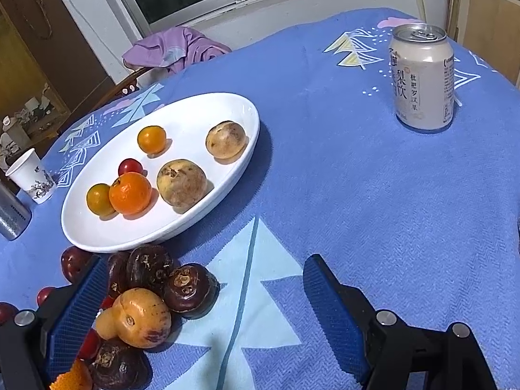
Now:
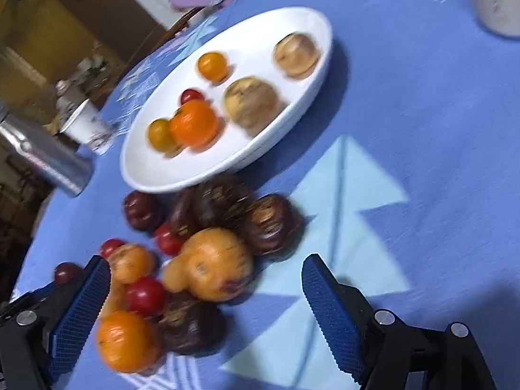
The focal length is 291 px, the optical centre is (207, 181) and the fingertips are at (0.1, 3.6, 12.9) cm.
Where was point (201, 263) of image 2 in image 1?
[130, 316]
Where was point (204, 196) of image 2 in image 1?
[134, 261]
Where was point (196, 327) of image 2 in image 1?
[125, 368]
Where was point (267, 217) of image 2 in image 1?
[185, 283]
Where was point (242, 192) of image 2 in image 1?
[165, 260]
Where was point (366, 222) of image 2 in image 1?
[268, 290]
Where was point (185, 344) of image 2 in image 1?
[115, 382]
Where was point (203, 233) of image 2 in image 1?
[132, 291]
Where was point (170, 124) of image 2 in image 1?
[108, 191]
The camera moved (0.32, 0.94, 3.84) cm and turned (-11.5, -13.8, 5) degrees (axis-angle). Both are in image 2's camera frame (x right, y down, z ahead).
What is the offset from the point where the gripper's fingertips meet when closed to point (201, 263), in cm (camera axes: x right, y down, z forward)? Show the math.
In image 1: (130, 316)
Lens distortion: too large to triangulate
Depth ≈ 16.1 cm
Right of the camera ≈ -0.3 cm
Down from the camera ≈ 4.7 cm
Offset = (right, down, depth) - fingertips = (-0.3, 4.7, 16.1) - (0.1, 3.6, 12.9) = (-0.4, 1.1, 3.2) cm
Between the fingers? no
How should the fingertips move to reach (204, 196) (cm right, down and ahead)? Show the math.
In image 1: (134, 261)
Lens distortion: small
Without the rotation = (134, 261) rotated by (11.5, 13.8, -5) degrees = (211, 202)
Disparity in x = 211 - 204 = 7 px, too small to triangulate
Depth ≈ 18.5 cm
Right of the camera = (x - centre x) * depth / focal length = (204 - 207) * 18.5 / 291 = -0.2 cm
Down from the camera = (y - centre y) * depth / focal length = (196 - 181) * 18.5 / 291 = 1.0 cm
Offset = (right, down, depth) - fingertips = (-0.2, 1.0, 18.5) - (0.1, 3.6, 12.9) = (-0.3, -2.6, 5.6) cm
Between the fingers? no
